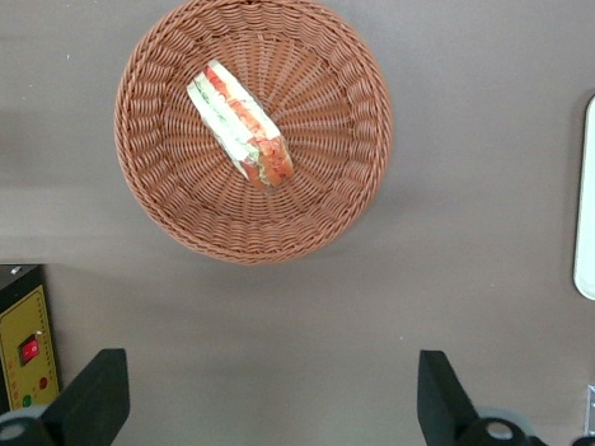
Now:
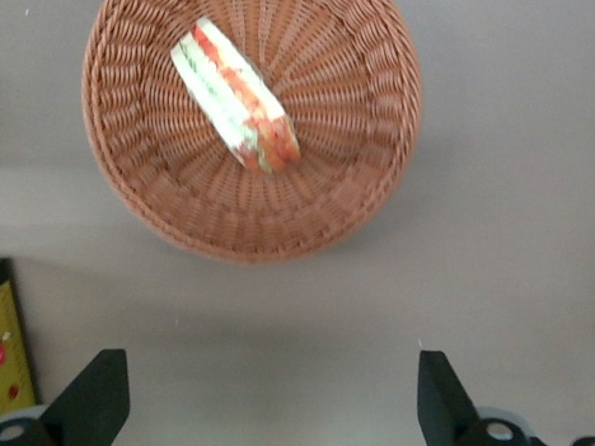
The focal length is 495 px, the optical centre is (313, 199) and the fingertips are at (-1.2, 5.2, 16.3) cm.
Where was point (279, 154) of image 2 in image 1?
[276, 169]
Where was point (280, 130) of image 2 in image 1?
[277, 147]
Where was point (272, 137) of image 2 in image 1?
[270, 154]
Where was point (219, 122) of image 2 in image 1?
[227, 142]
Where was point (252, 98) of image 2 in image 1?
[254, 122]
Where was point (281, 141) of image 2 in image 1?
[277, 157]
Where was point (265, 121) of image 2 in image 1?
[264, 140]
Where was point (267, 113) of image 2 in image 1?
[266, 134]
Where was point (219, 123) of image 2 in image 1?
[227, 143]
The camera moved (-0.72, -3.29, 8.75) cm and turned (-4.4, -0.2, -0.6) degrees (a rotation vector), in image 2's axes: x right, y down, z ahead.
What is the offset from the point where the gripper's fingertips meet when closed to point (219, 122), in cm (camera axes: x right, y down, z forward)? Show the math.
Same point in image 1: (227, 142)
Lens distortion: small
With the camera's turn undone = (227, 142) rotated by (4.4, 0.2, 0.6) degrees = (229, 102)
Shift in y = 102 - 122 = -20 px
Pixels from centre = 102 - 199 = -97 px
Depth = (focal length × move down - pixels from centre × move ahead) / shift = (495 × (-3.29) - (-97) × 8.75) / (-20) = (-1628.55 - (-848.75)) / (-20) = -779.8 / (-20) = 39.0 cm
Right of the camera = (x - centre x) × depth / focal length = (219 - 313) × 39.0 / 495 = -7.4 cm
Down from the camera = (y - centre y) × depth / focal length = (122 - 199) × 39.0 / 495 = -6.1 cm
From the fingertips = (right, down, depth) - fingertips = (-7.4, -6.1, 39.0) - (-1.2, 5.2, 16.3) = (-6.2, -11.3, 22.7) cm
Would the fingertips close on that exact spot? no
